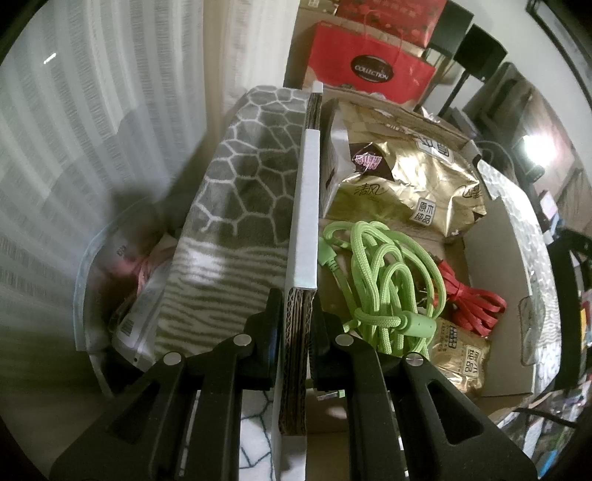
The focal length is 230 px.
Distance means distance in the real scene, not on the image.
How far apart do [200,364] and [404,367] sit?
0.069 meters

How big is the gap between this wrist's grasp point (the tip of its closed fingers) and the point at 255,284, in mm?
36

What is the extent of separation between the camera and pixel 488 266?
18.2 centimetres

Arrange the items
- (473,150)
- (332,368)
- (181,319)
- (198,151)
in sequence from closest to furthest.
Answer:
(332,368) → (181,319) → (473,150) → (198,151)

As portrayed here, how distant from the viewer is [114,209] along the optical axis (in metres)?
0.280

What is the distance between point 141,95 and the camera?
196 millimetres

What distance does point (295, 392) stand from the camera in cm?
7.6

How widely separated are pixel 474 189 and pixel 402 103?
0.459 m

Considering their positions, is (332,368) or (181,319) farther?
(181,319)

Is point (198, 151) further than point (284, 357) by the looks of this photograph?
Yes

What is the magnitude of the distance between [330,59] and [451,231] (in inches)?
19.74

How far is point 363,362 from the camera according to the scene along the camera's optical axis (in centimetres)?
6.5

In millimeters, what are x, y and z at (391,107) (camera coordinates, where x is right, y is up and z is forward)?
(111, 154, 208)

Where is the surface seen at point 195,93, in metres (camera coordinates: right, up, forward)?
(-0.144, 0.221, 0.260)

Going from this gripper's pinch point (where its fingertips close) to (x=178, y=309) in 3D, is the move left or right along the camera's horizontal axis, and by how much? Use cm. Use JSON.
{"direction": "left", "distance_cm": 7.7}

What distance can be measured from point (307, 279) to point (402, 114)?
0.763ft

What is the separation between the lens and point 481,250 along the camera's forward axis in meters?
0.196

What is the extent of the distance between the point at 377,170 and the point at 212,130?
1.002 ft

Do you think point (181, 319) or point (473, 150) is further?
point (473, 150)

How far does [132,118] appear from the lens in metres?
0.211

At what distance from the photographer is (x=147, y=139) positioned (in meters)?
0.259

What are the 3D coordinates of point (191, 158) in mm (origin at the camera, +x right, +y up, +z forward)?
(-185, 154, 365)

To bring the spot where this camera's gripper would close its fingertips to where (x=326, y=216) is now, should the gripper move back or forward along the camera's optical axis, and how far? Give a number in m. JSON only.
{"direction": "forward", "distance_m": 0.087}

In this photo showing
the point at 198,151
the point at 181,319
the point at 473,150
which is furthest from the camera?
the point at 198,151

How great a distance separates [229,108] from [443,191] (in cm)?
33.0

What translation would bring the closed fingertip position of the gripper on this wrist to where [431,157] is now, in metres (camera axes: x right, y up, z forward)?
(0.131, 0.117, 0.046)

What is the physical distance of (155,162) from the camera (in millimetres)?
304
